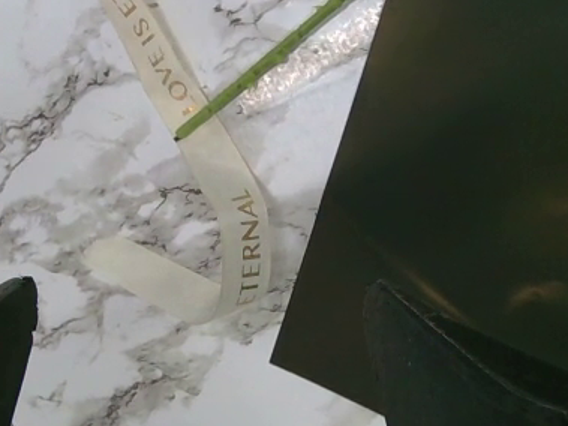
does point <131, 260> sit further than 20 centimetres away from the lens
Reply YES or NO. YES
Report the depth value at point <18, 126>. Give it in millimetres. 307 millimetres
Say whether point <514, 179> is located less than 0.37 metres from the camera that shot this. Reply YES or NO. YES
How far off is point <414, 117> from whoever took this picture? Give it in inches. 10.0 inches
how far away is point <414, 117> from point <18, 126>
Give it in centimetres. 20.6 centimetres
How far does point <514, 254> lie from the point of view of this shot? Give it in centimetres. 25.5 centimetres
